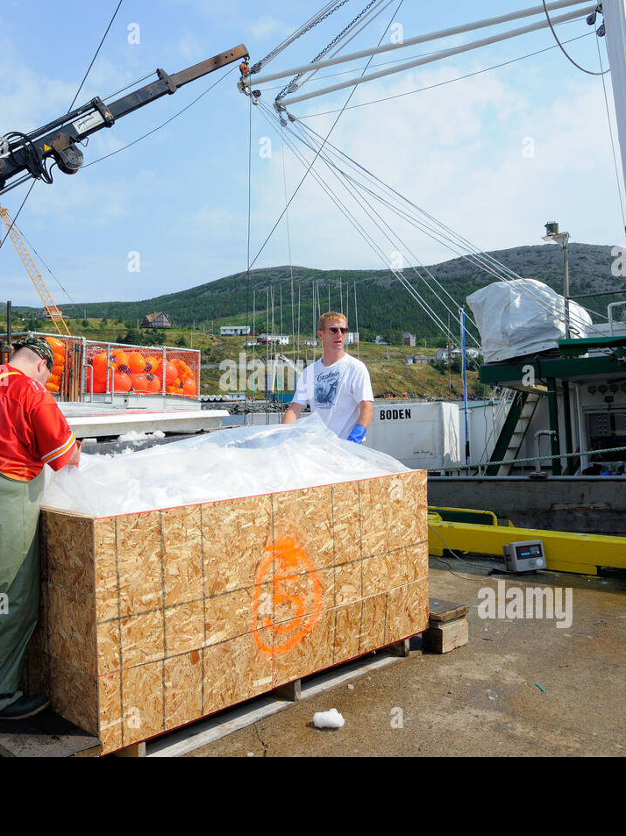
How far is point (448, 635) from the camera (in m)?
4.754
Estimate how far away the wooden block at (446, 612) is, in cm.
484.8
